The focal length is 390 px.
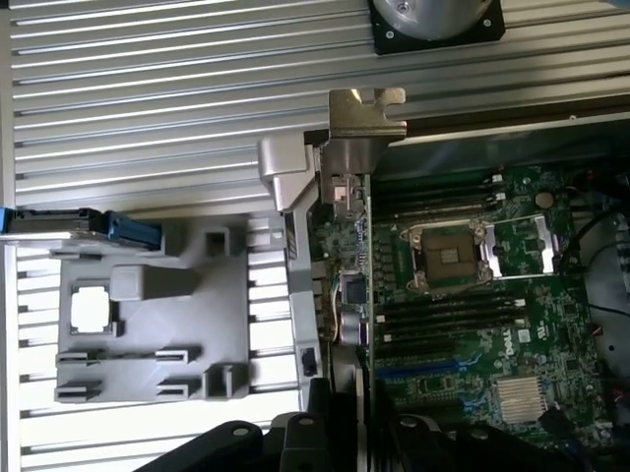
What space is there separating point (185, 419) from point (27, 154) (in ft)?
1.233

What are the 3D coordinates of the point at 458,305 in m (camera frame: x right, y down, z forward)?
(0.156, 0.070, 0.418)

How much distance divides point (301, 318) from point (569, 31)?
0.485 meters

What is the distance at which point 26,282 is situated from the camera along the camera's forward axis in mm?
458

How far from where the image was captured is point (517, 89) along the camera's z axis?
46.1 cm

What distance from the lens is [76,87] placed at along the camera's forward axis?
481 mm

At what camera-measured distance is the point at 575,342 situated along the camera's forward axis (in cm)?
41.2

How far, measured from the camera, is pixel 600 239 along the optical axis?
1.425 ft

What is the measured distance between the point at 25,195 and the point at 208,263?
0.808 ft

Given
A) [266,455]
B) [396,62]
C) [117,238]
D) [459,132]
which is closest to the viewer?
[266,455]

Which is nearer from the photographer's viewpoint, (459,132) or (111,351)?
(459,132)

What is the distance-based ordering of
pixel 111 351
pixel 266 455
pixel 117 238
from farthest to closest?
1. pixel 111 351
2. pixel 117 238
3. pixel 266 455

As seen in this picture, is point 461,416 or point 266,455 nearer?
point 266,455

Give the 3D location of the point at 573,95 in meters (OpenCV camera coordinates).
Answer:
(0.309, -0.173, 0.456)

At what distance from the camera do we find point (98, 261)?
1.462ft

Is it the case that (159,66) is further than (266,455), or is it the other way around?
(159,66)

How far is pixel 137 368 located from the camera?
431 mm

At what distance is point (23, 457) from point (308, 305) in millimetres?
419

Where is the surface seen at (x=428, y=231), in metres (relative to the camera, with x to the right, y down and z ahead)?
(0.127, -0.010, 0.429)

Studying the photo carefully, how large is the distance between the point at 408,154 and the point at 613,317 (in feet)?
1.016

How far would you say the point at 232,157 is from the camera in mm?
466

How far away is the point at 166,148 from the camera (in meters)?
0.470

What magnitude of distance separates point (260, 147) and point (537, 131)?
0.697 feet
